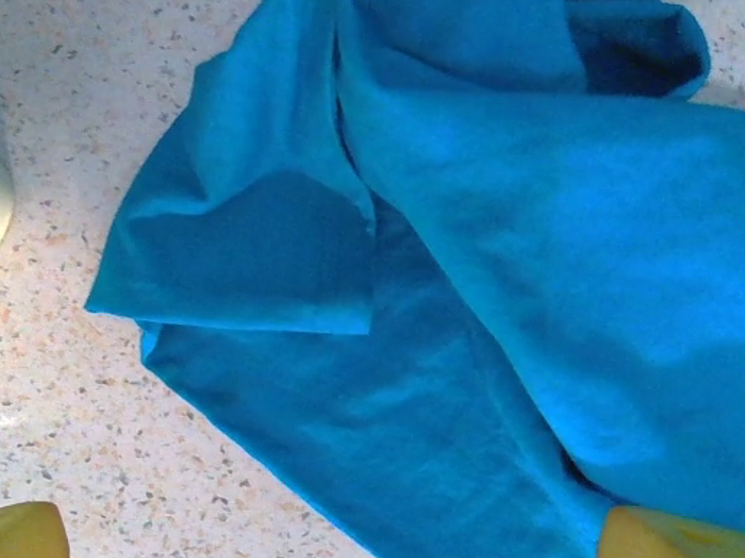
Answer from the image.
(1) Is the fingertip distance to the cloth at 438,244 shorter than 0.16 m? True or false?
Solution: True.
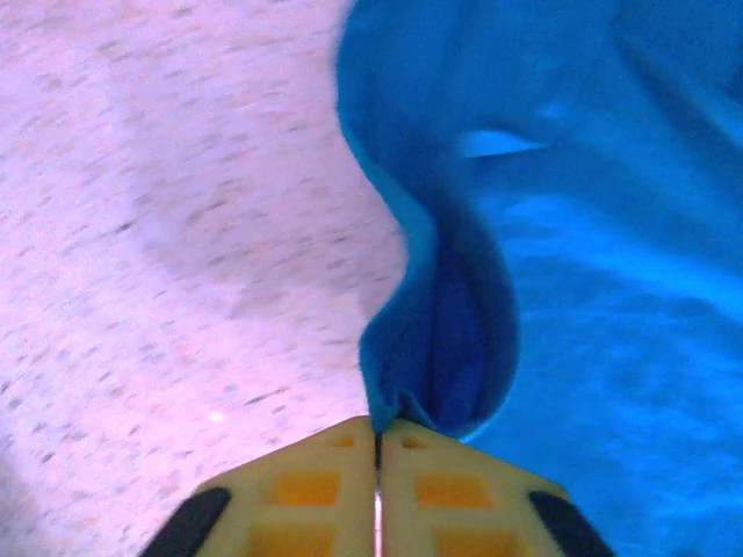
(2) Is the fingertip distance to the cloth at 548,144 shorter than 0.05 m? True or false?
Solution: False.
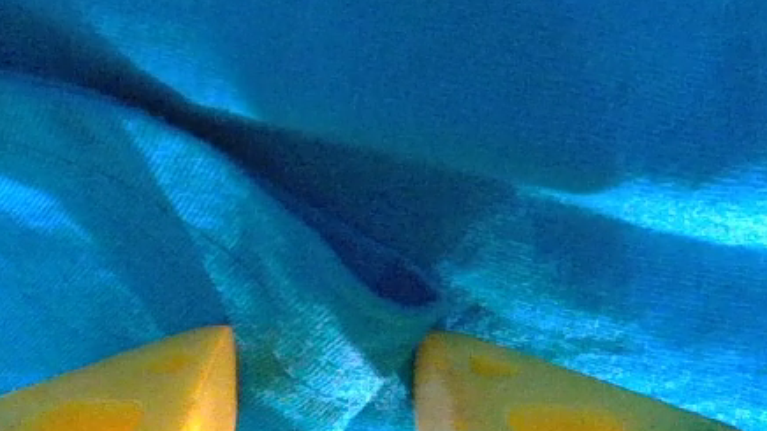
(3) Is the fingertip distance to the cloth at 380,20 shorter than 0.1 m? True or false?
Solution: True.
